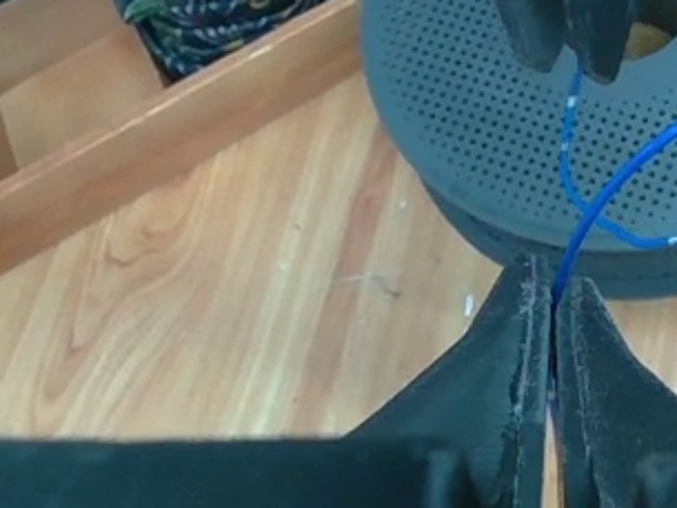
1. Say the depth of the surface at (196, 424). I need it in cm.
Somewhere near 41.4 cm.
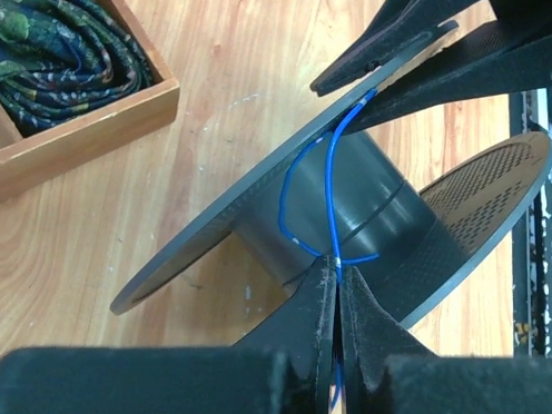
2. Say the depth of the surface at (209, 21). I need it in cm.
Somewhere near 36.6 cm.
